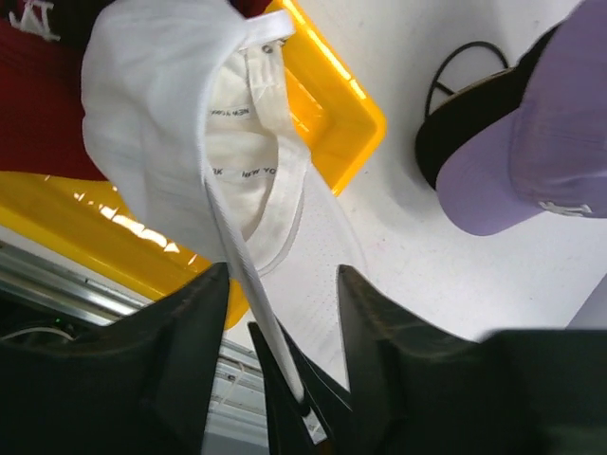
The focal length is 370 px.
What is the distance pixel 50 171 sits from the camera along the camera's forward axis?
0.919ft

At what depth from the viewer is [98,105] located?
0.620 feet

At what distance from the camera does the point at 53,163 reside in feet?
0.914

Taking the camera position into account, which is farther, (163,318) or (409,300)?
(409,300)

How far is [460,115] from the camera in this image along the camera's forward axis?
1.189ft

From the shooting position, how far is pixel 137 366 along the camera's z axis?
64 mm

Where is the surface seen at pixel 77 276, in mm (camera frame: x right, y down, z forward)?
(-202, 42, 340)

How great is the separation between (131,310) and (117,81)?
0.258 metres

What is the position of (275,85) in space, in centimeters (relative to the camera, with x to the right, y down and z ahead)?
(-1.7, -12.2, 31.1)

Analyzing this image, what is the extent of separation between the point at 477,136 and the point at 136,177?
288 millimetres

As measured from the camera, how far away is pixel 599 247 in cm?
73.1

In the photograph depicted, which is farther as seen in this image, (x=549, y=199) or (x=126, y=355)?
(x=549, y=199)

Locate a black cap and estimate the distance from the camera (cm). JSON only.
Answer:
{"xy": [442, 151], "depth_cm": 40.1}

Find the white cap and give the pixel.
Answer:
[153, 124]

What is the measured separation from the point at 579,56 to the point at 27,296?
0.477 metres

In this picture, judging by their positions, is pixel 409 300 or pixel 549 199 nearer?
pixel 549 199

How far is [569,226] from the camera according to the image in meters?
0.653

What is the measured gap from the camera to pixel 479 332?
0.639m

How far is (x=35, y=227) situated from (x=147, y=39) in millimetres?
154
